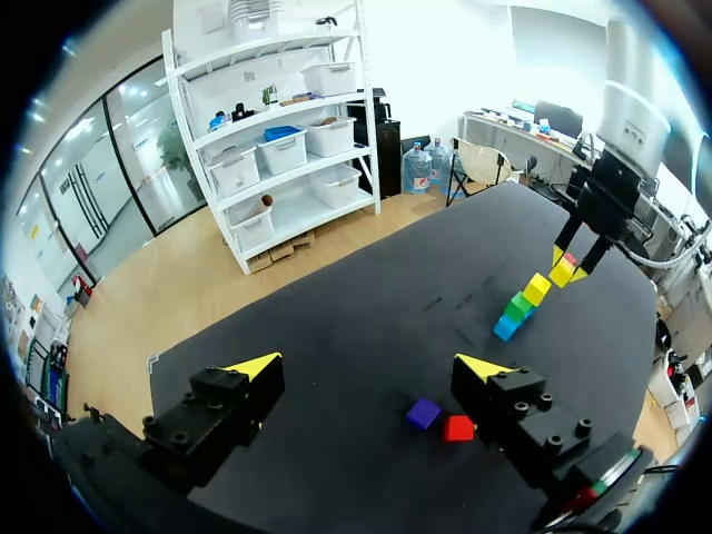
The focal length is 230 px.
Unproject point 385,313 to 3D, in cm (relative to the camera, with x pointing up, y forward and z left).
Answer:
(-6.5, 36.3, -2.9)

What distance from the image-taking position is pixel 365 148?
145.7 cm

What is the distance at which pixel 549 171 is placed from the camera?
199.8cm

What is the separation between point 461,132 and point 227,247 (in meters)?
2.81

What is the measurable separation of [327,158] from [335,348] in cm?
134.8

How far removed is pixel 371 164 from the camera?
1.58 meters

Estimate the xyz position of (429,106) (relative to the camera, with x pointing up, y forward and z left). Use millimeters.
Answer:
(1753, 1961, -669)

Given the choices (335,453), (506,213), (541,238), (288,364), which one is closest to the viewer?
(335,453)

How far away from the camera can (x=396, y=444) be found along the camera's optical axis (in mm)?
225

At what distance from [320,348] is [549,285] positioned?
0.35 m

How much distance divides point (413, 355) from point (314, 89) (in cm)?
151.0

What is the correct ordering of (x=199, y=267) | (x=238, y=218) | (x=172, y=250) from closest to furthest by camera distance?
(x=238, y=218) < (x=199, y=267) < (x=172, y=250)

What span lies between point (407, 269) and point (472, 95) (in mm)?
2928

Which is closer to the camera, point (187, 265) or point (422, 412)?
point (422, 412)

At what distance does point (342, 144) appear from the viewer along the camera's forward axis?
1.37 m

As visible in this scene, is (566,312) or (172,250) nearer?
(566,312)

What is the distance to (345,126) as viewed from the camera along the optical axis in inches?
51.01

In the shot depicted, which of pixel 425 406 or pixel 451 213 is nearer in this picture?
pixel 425 406

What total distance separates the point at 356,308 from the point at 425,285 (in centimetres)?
12.5

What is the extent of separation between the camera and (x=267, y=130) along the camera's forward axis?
1231 mm

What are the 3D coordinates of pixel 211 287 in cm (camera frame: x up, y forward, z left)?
(-11.4, 144.1, 112.9)

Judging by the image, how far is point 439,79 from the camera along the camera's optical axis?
1782mm

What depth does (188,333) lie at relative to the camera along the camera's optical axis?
1.17 meters
